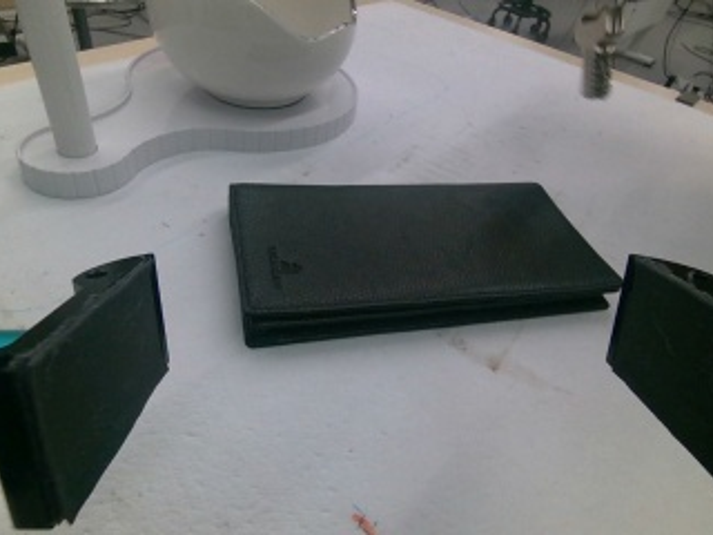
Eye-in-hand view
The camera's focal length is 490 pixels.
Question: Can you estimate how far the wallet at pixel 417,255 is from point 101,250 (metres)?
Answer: 0.151 meters

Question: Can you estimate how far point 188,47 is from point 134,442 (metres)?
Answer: 0.227 meters

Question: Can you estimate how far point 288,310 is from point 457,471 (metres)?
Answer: 0.088 meters

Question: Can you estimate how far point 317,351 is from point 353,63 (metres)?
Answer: 0.340 meters

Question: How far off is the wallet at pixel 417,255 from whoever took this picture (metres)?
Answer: 0.233 meters

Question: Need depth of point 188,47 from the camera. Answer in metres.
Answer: 0.283 meters

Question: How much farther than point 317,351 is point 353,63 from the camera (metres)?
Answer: 0.251 meters

